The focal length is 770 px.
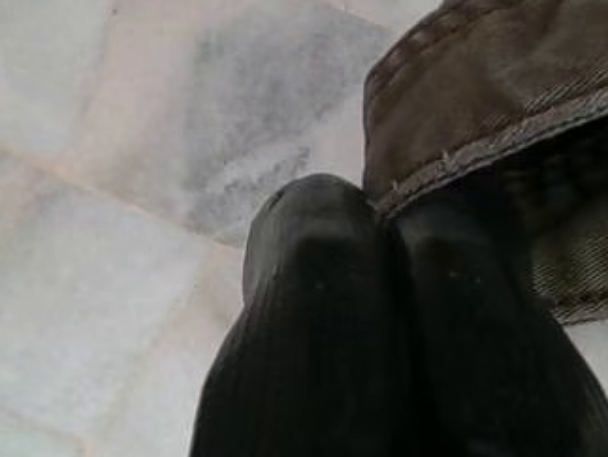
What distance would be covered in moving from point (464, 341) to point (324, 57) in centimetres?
64.4

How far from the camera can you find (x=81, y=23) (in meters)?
0.69

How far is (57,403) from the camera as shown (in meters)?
0.71

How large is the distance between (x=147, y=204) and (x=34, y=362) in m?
0.18

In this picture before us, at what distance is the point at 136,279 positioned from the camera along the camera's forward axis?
28.04 inches

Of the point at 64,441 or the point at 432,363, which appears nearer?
the point at 432,363

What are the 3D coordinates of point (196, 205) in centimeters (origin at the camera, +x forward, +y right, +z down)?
(70.3, -9.9, -2.2)

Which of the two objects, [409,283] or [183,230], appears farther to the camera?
[183,230]

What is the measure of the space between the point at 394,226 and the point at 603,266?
0.129ft

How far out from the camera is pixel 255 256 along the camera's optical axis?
0.273 feet

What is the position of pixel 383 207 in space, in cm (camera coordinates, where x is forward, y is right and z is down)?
(7.8, 0.8, -0.2)

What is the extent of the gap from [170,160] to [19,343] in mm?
220

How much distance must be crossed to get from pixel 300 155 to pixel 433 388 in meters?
0.64

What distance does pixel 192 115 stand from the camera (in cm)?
69.5

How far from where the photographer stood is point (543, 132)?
75mm

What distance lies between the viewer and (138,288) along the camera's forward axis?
71.3cm

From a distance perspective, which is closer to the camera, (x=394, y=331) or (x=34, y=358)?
(x=394, y=331)

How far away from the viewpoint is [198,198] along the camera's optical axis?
702 mm

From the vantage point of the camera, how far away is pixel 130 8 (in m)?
0.69

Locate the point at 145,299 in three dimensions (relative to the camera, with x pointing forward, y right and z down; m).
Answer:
(0.714, -0.146, 0.065)

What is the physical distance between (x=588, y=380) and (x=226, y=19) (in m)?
0.66
